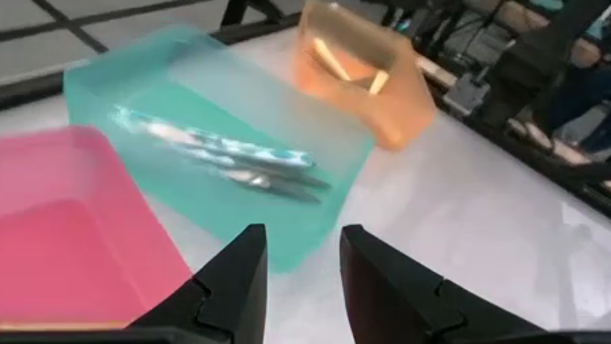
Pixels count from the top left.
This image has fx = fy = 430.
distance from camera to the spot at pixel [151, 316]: 62 millimetres.
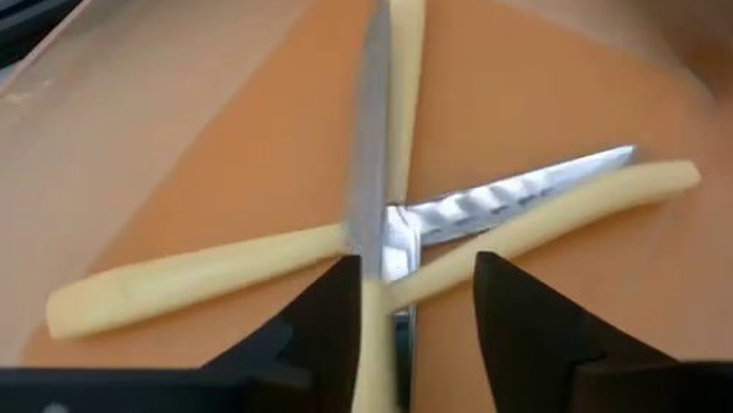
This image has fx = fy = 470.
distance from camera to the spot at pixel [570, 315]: 74 millimetres.
